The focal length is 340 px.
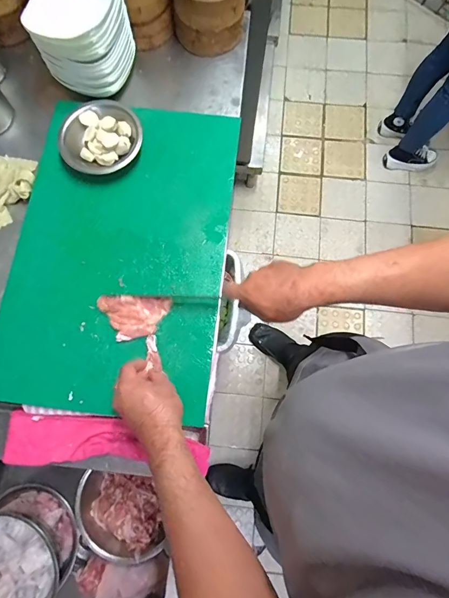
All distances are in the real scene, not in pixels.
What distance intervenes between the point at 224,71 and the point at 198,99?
0.090 metres

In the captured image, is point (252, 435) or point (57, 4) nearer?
point (57, 4)

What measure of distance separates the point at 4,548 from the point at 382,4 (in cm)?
262.5

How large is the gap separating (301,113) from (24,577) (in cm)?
194.2

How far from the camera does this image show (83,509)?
790mm

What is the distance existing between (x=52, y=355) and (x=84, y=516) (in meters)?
0.453

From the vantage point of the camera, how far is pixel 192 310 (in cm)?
59.5

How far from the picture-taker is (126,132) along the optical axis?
63.9 centimetres

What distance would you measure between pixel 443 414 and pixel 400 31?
2207 millimetres

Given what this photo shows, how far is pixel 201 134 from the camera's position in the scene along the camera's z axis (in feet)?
2.198

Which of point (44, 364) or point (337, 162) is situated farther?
point (337, 162)

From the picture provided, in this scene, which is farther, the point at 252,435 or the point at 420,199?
the point at 420,199

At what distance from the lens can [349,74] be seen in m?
1.710

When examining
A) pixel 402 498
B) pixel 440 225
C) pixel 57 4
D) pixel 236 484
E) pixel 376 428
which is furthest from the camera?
pixel 440 225

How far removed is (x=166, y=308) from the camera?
587mm

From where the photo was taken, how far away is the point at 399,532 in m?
0.201

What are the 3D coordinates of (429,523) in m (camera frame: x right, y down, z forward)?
(0.112, 0.123, 0.192)

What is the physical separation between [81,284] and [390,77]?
186.9 cm

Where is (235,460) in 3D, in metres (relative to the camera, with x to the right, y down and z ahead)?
(0.041, 0.631, 1.348)

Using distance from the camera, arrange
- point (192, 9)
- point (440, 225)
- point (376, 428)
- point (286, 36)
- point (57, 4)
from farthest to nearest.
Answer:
1. point (286, 36)
2. point (440, 225)
3. point (192, 9)
4. point (57, 4)
5. point (376, 428)

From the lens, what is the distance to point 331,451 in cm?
28.8

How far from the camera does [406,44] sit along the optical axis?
1693mm

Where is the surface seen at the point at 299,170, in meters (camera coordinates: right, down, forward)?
(0.354, -0.606, 1.608)
